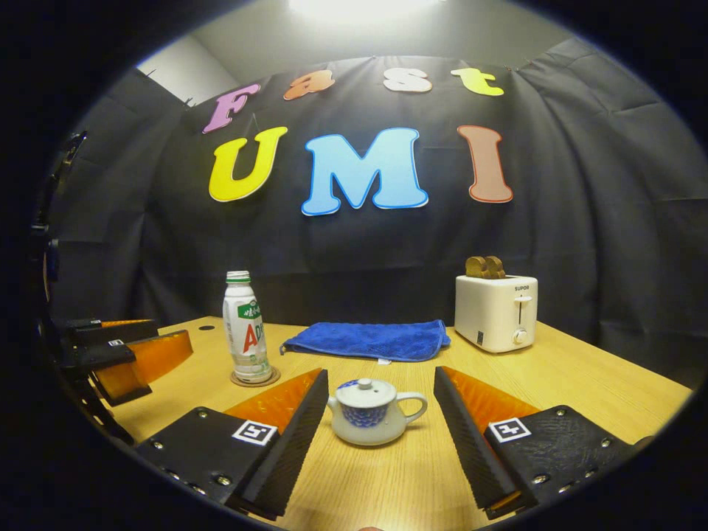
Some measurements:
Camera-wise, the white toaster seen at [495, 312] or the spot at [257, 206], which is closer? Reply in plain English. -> The white toaster seen at [495, 312] sits closer.
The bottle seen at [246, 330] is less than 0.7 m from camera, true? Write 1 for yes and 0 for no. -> 1
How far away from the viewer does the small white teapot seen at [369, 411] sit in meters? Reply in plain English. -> About 0.162 m from the camera.
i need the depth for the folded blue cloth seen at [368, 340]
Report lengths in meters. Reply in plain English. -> It's 0.450 m away.
